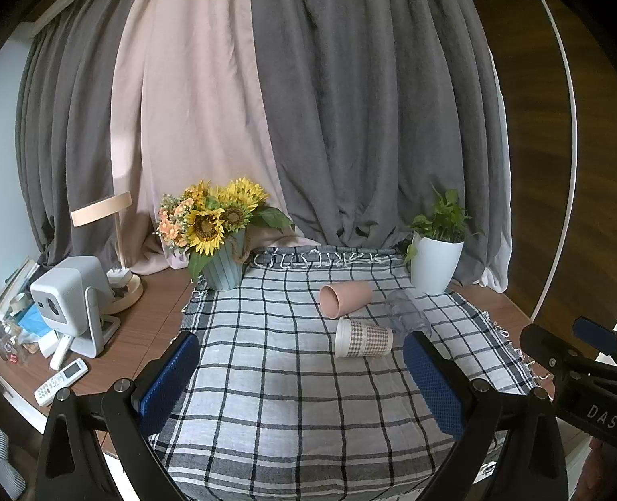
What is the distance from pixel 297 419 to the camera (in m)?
0.290

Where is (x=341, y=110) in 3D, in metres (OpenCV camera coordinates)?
(0.087, -0.360, 0.555)

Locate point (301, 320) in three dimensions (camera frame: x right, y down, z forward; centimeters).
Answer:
(-1.4, 14.7, 50.6)

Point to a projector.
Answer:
(70,298)

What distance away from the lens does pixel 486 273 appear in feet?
2.030

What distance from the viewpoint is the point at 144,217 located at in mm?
667

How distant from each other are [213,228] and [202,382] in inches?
11.52

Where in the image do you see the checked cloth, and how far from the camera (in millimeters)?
[288, 392], 335 millimeters

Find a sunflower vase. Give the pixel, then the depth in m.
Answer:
[223,266], 0.572 m

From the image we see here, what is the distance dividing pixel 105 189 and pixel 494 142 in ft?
3.838

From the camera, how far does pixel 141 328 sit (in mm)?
447

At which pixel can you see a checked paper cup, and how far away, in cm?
(362, 337), 38.3 cm

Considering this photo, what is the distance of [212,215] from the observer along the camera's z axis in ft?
1.488

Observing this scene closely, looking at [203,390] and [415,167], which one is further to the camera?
[415,167]

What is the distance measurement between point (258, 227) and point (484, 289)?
2.331 ft

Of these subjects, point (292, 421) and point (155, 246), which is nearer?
point (292, 421)

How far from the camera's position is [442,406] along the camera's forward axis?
0.063 meters

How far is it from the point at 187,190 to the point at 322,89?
411 mm

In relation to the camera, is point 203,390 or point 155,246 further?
point 155,246

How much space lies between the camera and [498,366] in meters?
0.339

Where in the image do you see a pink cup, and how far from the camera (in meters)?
[345, 297], 0.491 meters

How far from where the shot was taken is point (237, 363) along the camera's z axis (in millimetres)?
384

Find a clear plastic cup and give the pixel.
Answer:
(406,314)
